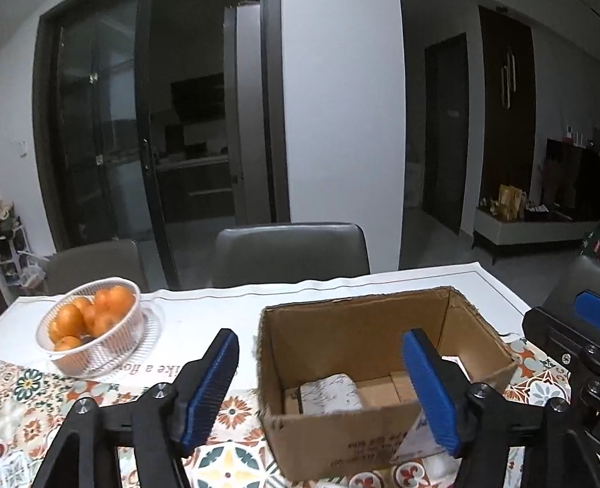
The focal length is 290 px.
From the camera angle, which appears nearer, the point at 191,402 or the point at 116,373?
the point at 191,402

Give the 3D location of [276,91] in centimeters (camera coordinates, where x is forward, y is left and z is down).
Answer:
(121.1, 11.5, -69.9)

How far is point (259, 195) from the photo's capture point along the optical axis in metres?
1.528

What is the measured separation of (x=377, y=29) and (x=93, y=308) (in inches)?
59.75

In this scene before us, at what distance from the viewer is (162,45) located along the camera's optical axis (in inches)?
101.38

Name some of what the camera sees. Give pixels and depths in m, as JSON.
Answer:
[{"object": "pale patterned cloth pouch", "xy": [330, 392], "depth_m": 0.322}, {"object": "open cardboard box", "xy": [372, 429], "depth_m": 0.195}]

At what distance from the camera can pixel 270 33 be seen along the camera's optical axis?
1097mm

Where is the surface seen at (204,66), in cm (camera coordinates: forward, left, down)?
(277.2, 111.7, -203.0)

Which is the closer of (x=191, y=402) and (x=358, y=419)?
(x=191, y=402)

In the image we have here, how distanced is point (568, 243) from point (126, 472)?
146.92 inches

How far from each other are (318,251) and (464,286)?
1.145 feet

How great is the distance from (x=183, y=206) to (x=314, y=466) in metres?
3.385

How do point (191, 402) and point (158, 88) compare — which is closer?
point (191, 402)

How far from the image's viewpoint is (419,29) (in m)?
2.561

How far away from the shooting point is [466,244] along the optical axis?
97.55 inches

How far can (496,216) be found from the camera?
1.996m

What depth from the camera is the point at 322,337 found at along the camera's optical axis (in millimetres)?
329

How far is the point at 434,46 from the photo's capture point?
2487 millimetres
